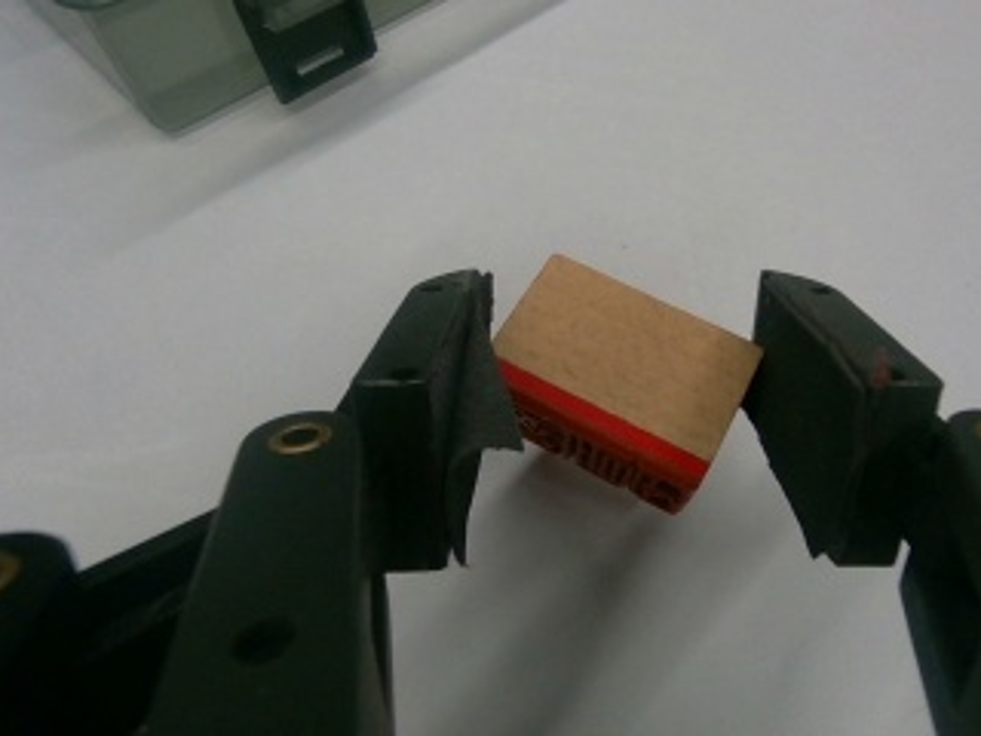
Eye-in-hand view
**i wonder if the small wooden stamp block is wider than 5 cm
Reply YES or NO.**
NO

